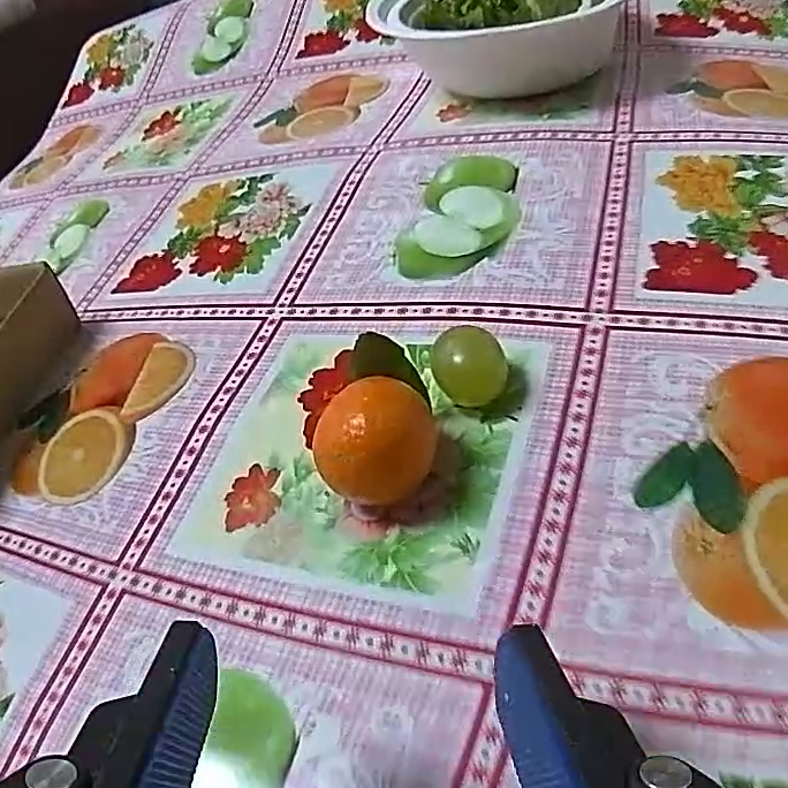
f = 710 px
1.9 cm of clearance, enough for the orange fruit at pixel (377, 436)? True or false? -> False
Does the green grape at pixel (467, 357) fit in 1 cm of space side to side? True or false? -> False
